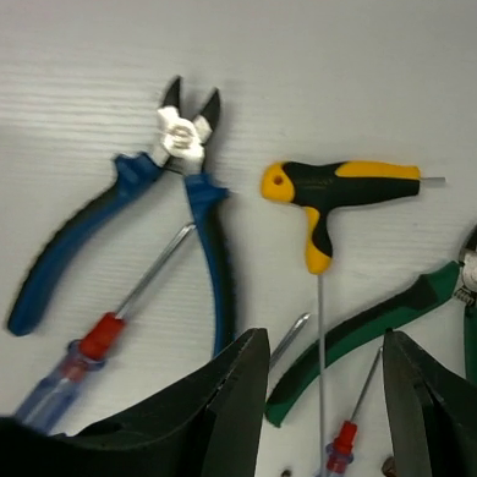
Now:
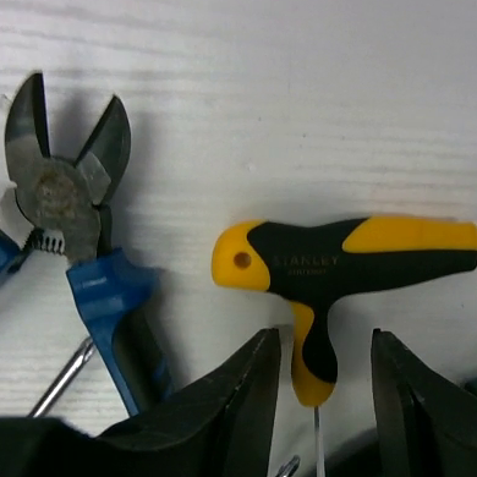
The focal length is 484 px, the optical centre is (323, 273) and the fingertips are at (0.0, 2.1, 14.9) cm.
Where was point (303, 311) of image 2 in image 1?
[313, 212]
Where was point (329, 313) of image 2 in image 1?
[328, 216]
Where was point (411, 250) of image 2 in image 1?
[375, 177]
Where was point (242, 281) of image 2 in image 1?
[278, 194]
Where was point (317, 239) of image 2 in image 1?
[322, 171]
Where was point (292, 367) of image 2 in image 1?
[305, 248]
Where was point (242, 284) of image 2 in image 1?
[277, 195]
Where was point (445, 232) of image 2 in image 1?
[398, 170]
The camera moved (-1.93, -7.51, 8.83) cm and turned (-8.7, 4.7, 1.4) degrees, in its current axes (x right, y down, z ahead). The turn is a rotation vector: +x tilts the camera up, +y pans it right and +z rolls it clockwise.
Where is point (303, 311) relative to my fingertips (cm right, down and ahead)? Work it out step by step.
Match in image 1: (313, 212)
Lens distortion: small
Without the rotation = (313, 212) rotated by (8.7, -4.7, -1.4) degrees = (270, 135)
Shift in y = 135 - 311 = -176 px
Pixels from centre = 135 - 273 = -138 px
Depth = (focal length · move down - pixels from centre · move ahead) / shift = (484 · (-7.51) - (-138) · 8.83) / (-176) = (-3634.84 - (-1218.54)) / (-176) = -2416.3 / (-176) = 13.7 cm
Right of the camera = (x - centre x) · depth / focal length = (303 - 323) · 13.7 / 484 = -0.6 cm
Down from the camera = (y - centre y) · depth / focal length = (311 - 273) · 13.7 / 484 = 1.1 cm
From the fingertips = (right, down, depth) - fingertips = (-0.6, 1.1, 13.7) - (0.0, 2.1, 14.9) = (-0.6, -1.0, -1.2) cm
Would the fingertips close on that exact spot? maybe
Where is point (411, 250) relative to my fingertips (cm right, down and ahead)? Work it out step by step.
Match in image 1: (375, 177)
Lens distortion: small
Without the rotation = (375, 177) rotated by (8.7, -4.7, -1.4) degrees = (333, 98)
Shift in y = 98 - 250 = -152 px
Pixels from centre = 98 - 273 = -175 px
Depth = (focal length · move down - pixels from centre · move ahead) / shift = (484 · (-7.51) - (-175) · 8.83) / (-152) = (-3634.84 - (-1545.25)) / (-152) = -2089.59 / (-152) = 13.7 cm
Right of the camera = (x - centre x) · depth / focal length = (411 - 323) · 13.7 / 484 = 2.5 cm
Down from the camera = (y - centre y) · depth / focal length = (250 - 273) · 13.7 / 484 = -0.7 cm
From the fingertips = (right, down, depth) - fingertips = (2.5, -0.7, 13.7) - (0.0, 2.1, 14.9) = (2.5, -2.8, -1.2) cm
Would the fingertips close on that exact spot? no
